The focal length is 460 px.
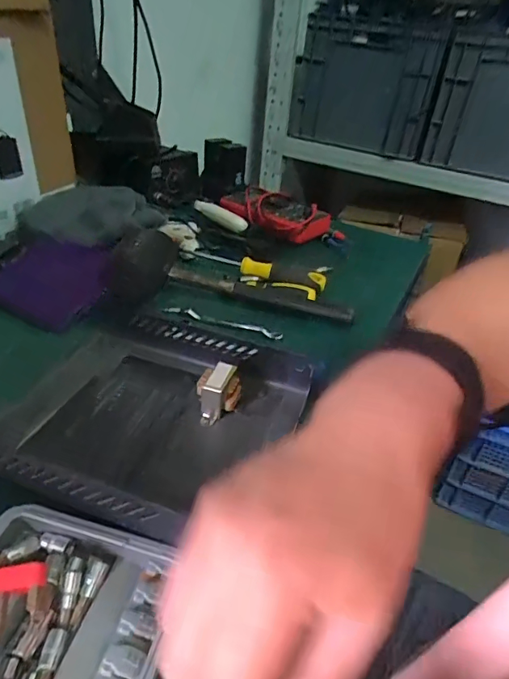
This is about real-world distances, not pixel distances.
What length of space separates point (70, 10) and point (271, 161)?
35.75 inches

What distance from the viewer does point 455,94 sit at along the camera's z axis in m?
1.241

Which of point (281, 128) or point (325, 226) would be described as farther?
point (281, 128)

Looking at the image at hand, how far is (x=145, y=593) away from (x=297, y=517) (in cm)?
16.2

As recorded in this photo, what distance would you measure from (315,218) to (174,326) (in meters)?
0.363

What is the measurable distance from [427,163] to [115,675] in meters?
1.520

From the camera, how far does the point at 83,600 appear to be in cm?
26.1

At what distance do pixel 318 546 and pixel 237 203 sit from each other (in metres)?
0.709

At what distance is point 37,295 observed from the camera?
1.787ft

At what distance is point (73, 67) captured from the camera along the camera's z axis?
3.091 feet

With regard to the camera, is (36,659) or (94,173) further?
(94,173)

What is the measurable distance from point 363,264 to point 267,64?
3.697 feet

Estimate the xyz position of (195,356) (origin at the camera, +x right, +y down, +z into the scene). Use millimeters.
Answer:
(-56, 16, 429)

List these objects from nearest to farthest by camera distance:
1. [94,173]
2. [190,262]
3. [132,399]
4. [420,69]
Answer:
1. [132,399]
2. [190,262]
3. [94,173]
4. [420,69]

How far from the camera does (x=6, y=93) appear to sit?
22.86 inches

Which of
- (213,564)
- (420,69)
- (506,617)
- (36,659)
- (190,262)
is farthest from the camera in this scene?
(420,69)

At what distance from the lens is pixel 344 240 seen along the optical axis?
74.7 cm

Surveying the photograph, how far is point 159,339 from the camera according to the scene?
439 millimetres

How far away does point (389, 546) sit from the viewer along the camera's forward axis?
0.155 meters

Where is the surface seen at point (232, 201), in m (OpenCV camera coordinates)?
(-0.038, -0.238, 0.788)

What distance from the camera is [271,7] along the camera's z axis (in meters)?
1.403

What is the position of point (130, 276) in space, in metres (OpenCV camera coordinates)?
(-0.150, -0.076, 0.550)

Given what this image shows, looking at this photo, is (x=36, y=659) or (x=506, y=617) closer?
(x=36, y=659)
